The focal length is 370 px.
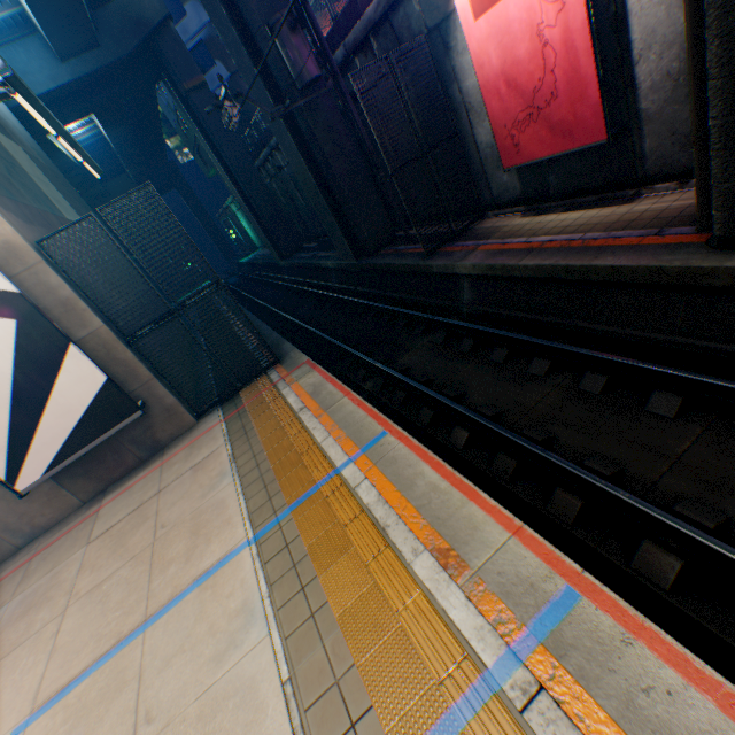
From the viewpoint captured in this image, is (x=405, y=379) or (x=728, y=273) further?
(x=405, y=379)

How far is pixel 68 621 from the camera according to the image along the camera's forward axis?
538 cm

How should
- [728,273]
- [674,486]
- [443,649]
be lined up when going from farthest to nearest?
1. [728,273]
2. [674,486]
3. [443,649]

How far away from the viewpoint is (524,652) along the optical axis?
2.67m

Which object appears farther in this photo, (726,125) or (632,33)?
(632,33)

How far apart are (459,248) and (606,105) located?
4.20 metres

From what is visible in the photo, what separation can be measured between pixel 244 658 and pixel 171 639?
123 cm

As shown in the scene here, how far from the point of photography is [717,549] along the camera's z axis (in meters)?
3.30

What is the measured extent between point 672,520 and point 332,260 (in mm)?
16611

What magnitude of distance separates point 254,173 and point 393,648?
1069 inches

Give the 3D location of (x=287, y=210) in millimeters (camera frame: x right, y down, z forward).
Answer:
(-5973, -11730, 27500)

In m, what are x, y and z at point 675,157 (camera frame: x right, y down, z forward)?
(5.75, -3.91, 6.85)

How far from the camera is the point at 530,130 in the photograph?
26.5ft

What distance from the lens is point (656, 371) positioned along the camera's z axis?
16.9 feet

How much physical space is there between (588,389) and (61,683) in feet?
26.8

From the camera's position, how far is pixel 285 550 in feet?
14.8

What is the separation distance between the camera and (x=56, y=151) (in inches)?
1076

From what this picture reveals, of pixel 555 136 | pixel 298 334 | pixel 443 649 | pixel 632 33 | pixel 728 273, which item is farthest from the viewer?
pixel 298 334

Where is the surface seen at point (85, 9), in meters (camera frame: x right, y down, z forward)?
(-12.57, -15.96, 16.39)

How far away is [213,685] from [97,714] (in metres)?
1.55

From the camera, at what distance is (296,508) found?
5.02m

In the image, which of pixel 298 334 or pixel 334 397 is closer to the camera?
pixel 334 397

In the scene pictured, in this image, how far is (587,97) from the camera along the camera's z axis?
268 inches
